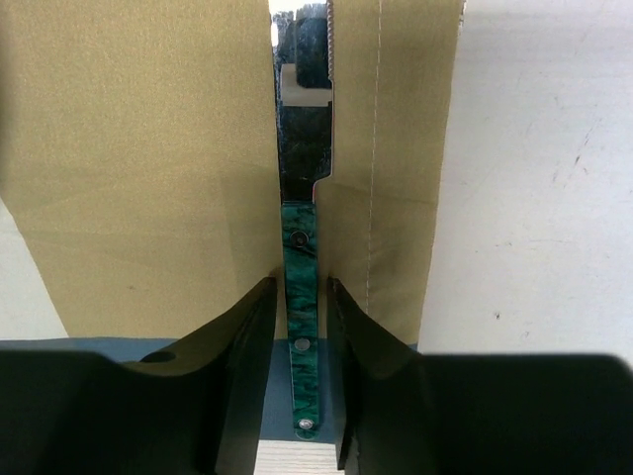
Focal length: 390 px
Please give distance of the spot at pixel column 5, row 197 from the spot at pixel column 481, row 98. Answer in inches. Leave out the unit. 7
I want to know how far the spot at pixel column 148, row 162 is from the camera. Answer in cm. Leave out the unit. 13
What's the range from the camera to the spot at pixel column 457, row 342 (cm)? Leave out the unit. 16
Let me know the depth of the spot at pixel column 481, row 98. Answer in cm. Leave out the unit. 12
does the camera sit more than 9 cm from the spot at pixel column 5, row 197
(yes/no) yes
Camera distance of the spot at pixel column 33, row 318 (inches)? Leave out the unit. 6
